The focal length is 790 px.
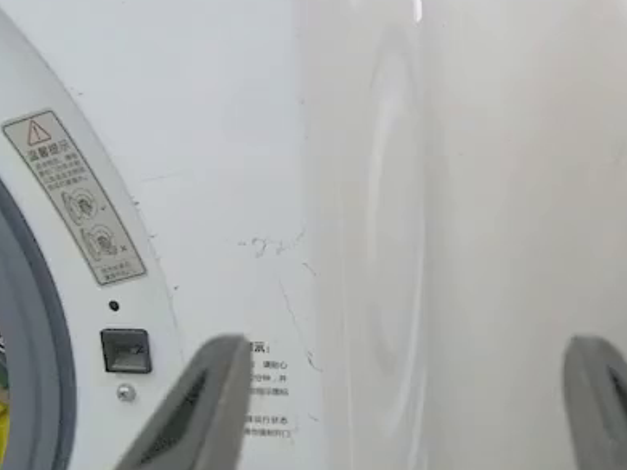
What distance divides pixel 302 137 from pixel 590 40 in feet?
1.769

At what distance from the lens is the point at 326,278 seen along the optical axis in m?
0.337

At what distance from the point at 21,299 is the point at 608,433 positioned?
1.118 ft

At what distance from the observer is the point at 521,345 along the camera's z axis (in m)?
0.846

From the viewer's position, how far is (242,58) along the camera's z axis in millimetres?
312

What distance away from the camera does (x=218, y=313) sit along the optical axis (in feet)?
1.120

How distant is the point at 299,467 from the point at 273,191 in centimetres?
12.6

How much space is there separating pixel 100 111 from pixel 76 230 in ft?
0.212

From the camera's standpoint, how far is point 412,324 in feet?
2.249

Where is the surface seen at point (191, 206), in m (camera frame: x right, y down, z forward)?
(-0.049, -0.011, 0.332)

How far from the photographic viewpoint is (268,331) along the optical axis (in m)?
0.338

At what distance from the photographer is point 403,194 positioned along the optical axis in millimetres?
626

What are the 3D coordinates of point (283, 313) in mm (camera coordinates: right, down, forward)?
(-13, 33, 335)

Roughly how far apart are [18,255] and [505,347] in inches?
23.51

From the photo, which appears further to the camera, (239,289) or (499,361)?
(499,361)

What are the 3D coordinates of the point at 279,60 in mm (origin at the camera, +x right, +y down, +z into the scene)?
(-12, -65, 309)

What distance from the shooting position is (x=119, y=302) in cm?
37.5

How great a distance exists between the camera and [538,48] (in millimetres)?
770

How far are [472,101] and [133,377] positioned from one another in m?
0.522
